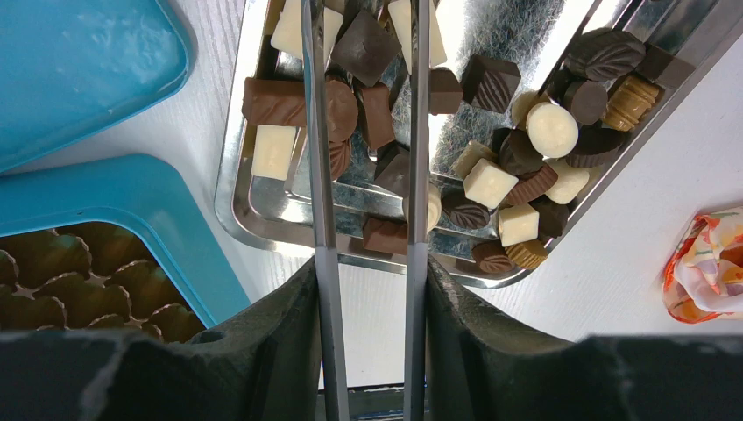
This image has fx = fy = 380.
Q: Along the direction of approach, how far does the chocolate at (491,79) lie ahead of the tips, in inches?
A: around 4.2 inches
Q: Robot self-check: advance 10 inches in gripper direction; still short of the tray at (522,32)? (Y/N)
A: N
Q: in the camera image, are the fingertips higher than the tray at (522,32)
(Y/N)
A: N
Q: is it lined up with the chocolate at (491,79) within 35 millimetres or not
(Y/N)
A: N
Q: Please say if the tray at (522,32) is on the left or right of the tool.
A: right
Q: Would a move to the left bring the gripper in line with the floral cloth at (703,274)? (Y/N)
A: N
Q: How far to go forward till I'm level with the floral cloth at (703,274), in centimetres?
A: around 8.1 centimetres
